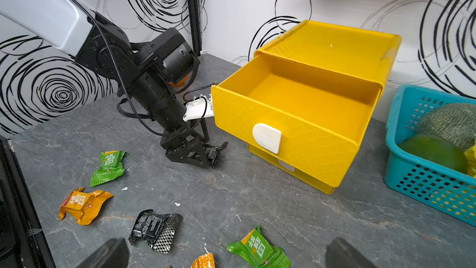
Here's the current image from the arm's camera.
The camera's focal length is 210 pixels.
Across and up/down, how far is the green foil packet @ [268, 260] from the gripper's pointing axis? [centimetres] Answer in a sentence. In the end effector's frame, pointing the fingers straight at the green foil packet @ [268, 260] calls for a shift of 6.1 centimetres to the right and 21.3 centimetres down.
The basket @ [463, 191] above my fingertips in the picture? Yes.
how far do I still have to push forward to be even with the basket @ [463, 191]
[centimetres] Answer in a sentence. The axial distance from the jaws to the basket @ [463, 191] is 18.6 centimetres.
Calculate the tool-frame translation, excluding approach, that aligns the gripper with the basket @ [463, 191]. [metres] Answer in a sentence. The alignment correction needed for the basket @ [463, 191] in the end effector's frame is 0.362 metres to the right and 0.134 metres down.
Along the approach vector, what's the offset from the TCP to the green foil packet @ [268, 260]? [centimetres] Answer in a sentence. Moving straight along its axis, the tool tip reaches the level of the green foil packet @ [268, 260] after 13.4 centimetres.
